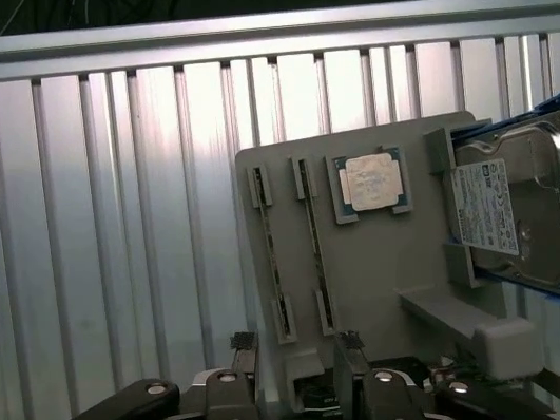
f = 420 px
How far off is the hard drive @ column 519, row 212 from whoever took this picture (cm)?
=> 25.0 centimeters
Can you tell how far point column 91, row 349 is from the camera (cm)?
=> 34.8 centimeters
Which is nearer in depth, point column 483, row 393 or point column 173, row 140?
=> point column 483, row 393
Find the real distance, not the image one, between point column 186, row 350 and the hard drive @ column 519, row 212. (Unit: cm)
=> 27.4 centimeters
